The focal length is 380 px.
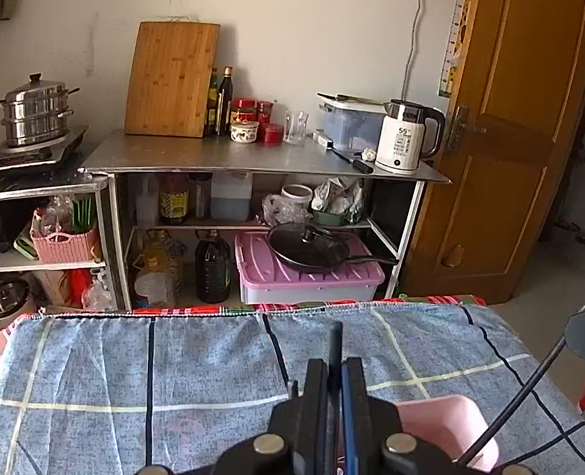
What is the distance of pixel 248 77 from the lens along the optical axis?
1355mm

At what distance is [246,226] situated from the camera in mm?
1466

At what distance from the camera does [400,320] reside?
20.99 inches

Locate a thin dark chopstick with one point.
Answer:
(334, 348)

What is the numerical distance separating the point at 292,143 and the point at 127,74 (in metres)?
0.70

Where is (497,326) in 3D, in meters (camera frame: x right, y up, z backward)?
(0.338, -0.143, -0.543)

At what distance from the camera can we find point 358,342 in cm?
48.6

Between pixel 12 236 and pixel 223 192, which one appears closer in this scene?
pixel 12 236

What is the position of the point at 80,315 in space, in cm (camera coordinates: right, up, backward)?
(-30.1, -10.1, -46.1)

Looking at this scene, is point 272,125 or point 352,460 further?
point 272,125

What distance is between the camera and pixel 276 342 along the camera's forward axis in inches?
18.57

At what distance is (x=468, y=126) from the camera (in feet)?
4.14

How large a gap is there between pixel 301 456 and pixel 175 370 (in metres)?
0.38

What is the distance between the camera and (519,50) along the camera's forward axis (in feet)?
3.74

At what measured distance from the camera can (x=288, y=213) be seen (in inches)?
57.85

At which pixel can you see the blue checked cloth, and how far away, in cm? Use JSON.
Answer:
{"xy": [124, 384], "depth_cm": 38.0}

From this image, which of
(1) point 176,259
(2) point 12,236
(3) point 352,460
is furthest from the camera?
(1) point 176,259

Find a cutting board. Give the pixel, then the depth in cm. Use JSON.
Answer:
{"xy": [171, 77], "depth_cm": 123.5}

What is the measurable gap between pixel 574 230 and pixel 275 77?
3161mm

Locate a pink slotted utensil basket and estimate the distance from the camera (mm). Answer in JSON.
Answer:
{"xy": [450, 424], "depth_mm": 251}

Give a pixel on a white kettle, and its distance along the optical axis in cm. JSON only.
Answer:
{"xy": [405, 137], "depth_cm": 113.5}

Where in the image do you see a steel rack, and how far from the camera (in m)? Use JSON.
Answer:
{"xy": [264, 159], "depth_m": 1.174}

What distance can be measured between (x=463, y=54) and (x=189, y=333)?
4.189 feet
